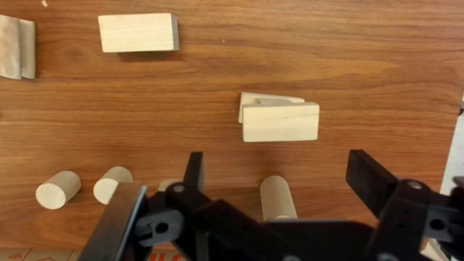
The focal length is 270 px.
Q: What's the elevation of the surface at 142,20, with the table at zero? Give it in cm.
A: About 2.6 centimeters
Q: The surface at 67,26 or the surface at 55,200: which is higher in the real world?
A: The surface at 55,200
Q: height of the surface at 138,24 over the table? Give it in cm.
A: About 2.6 centimeters
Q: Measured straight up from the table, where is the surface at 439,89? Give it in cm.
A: About 0.0 centimeters
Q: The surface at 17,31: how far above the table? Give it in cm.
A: About 1.9 centimeters
